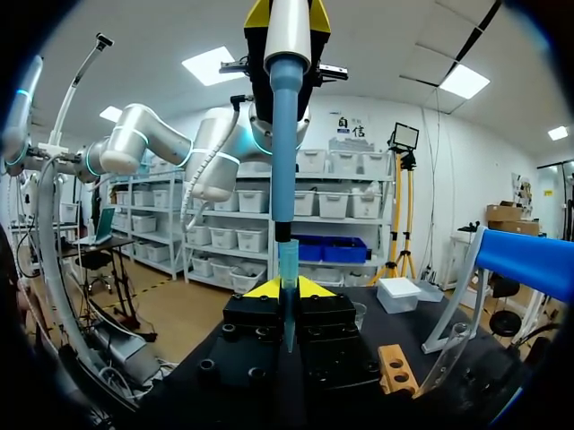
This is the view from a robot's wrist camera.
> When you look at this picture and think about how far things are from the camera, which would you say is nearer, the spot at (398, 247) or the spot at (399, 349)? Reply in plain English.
Comparing the spot at (398, 247) with the spot at (399, 349), the nearer to the camera is the spot at (399, 349).
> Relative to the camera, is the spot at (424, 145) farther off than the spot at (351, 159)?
Yes.
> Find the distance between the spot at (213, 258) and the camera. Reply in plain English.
The estimated depth of the spot at (213, 258) from the camera is 7.3 feet.
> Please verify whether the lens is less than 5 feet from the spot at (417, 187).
No.
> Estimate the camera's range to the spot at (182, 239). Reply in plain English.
Seen from the camera, the spot at (182, 239) lies at a depth of 6.8 feet.
